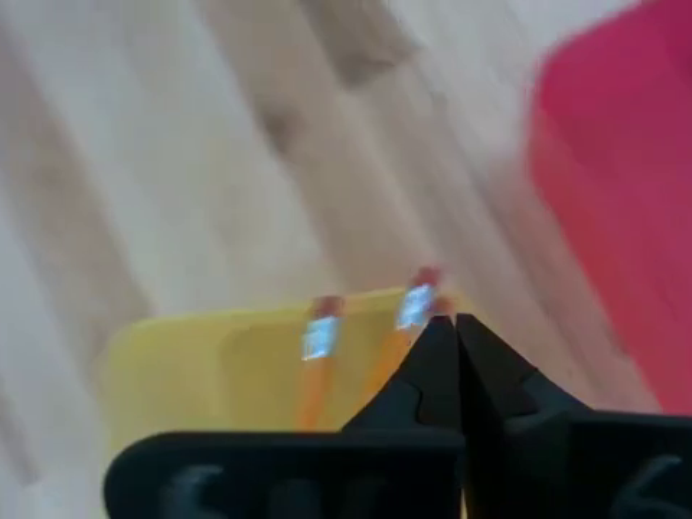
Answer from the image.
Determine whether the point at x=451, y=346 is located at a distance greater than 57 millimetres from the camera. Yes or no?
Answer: Yes
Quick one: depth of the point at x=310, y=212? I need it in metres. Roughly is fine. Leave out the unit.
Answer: 0.21
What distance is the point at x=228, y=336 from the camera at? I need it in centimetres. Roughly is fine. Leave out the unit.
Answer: 22
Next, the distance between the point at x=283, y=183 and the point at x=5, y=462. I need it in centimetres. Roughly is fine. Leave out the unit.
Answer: 19
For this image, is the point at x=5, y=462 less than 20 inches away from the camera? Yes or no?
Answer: Yes
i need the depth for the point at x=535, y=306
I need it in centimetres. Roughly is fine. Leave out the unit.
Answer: 19
